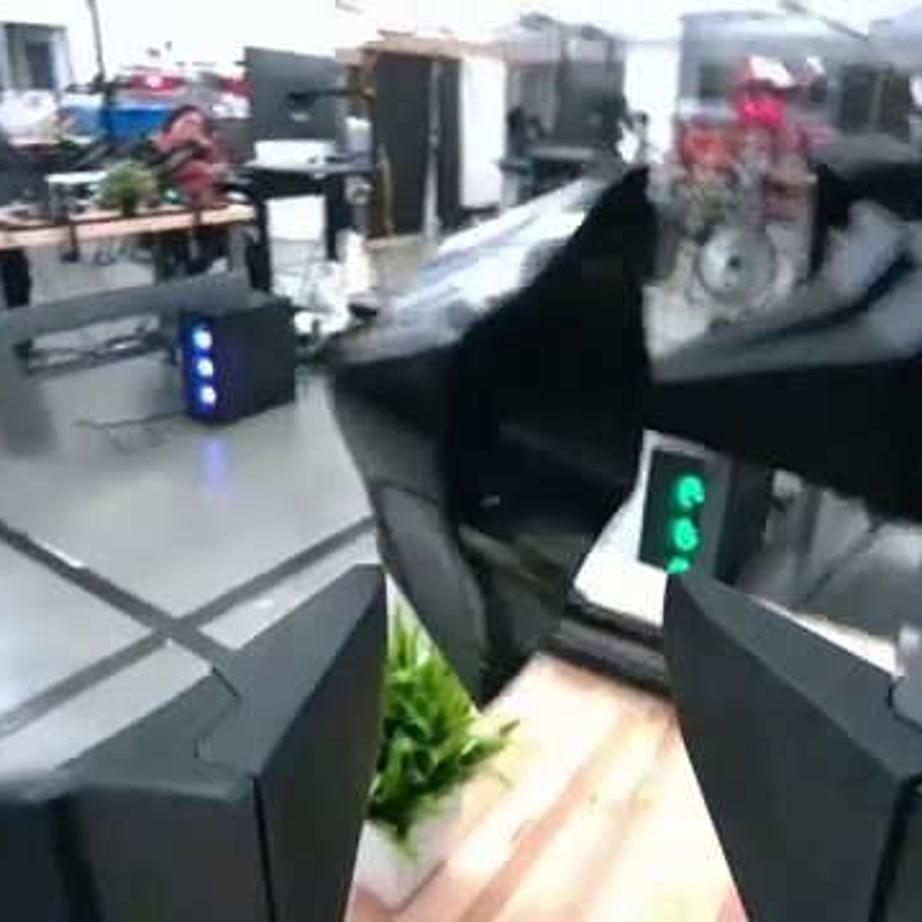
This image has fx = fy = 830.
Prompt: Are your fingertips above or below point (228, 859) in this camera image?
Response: above

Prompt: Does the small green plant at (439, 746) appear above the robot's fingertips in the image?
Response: no

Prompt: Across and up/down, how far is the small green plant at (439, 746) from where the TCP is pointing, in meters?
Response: left: 0.02, then down: 0.24

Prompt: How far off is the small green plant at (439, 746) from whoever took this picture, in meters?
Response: 0.45

